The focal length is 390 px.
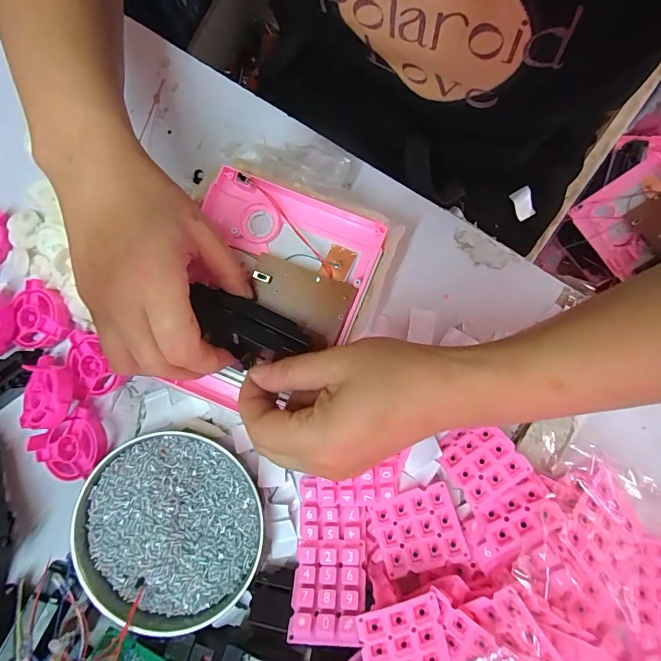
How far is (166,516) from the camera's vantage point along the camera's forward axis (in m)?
0.31

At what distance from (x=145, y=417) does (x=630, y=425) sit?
14.98 inches

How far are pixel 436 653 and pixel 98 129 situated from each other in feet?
1.17

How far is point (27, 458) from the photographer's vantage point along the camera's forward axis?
32.8cm

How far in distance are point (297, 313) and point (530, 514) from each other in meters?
0.20

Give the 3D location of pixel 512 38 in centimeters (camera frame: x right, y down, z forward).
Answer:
(9.2, -14.8, 18.7)

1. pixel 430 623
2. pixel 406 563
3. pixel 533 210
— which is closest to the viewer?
pixel 430 623

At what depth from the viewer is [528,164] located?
357mm

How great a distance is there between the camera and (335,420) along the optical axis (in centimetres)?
19.9

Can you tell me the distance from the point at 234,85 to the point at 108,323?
24.4 centimetres

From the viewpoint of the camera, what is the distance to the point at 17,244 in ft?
1.09

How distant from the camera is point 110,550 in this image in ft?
1.01

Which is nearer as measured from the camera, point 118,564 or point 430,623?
point 430,623

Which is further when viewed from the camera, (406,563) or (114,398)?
(114,398)

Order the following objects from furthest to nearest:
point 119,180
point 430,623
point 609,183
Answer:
point 609,183, point 430,623, point 119,180

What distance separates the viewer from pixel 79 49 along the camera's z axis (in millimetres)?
212

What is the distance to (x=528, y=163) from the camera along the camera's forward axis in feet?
1.17

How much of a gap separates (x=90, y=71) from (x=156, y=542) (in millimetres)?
313

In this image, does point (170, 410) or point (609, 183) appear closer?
point (170, 410)

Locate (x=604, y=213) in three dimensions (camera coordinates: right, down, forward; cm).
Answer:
(39.9, -17.3, 55.2)

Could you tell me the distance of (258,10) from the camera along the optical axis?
87.8cm

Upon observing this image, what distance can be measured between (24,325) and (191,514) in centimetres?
19.8

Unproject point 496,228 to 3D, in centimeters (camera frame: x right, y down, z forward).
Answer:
(16.5, -10.2, 37.9)
